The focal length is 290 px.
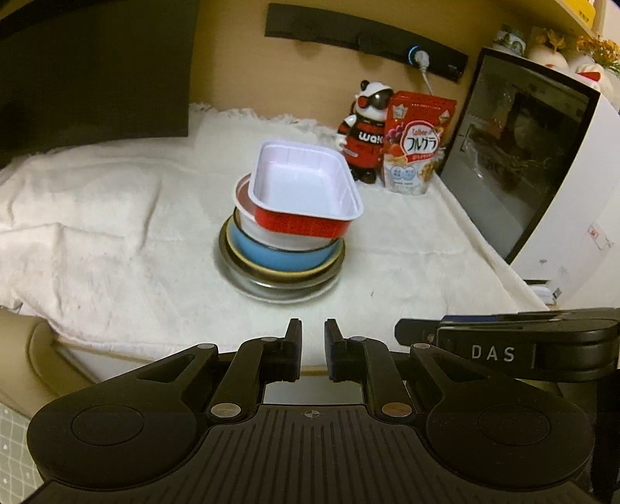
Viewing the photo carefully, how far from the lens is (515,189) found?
45.3 centimetres

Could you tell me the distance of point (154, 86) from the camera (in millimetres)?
436

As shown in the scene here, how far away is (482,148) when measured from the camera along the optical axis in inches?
21.52

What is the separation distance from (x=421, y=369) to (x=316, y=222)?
0.230 meters

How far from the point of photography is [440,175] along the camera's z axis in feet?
2.293

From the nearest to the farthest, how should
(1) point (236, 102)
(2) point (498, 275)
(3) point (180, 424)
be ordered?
(3) point (180, 424) → (2) point (498, 275) → (1) point (236, 102)

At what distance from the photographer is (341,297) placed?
0.420 meters

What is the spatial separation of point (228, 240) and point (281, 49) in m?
0.472

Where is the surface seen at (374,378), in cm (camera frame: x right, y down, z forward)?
(1.7, 3.4, 7.4)

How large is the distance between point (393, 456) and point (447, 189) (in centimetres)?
71.2

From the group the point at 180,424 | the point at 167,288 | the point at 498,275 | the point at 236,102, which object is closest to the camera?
the point at 180,424

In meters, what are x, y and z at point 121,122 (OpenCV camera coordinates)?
(-0.405, -0.278, 0.468)

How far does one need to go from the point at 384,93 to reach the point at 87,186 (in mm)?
626

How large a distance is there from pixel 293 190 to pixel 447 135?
0.512 meters

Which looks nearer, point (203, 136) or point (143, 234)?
point (143, 234)

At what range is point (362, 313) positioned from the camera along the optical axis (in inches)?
16.01

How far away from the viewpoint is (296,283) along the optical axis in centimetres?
36.1

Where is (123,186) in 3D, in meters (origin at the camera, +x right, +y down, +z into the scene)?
(-0.353, -0.126, 0.446)

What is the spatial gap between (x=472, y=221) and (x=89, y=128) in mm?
875

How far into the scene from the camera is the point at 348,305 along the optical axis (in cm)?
41.3

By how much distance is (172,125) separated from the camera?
50.3cm

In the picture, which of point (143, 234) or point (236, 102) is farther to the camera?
point (236, 102)
